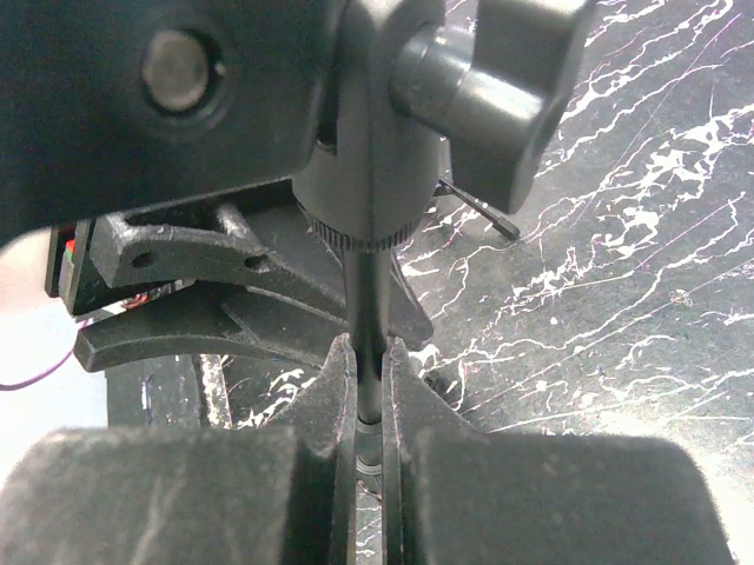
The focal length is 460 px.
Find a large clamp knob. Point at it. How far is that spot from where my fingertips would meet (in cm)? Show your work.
Where the fingertips would meet: at (372, 348), depth ≈ 14.9 cm
Large clamp knob: at (490, 91), depth ≈ 6.1 cm
Forward = object depth - fingertip depth = 6.1 - 14.9 = -8.8 cm
Right of the fingertips ≈ 1.6 cm
Down from the fingertips ≈ -4.6 cm
Straight-line distance = sqrt(forward^2 + right^2 + down^2) = sqrt((-8.8)^2 + 1.6^2 + (-4.6)^2) = 10.1 cm
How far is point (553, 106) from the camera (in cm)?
5.9
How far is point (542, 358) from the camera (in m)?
0.33
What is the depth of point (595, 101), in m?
0.41
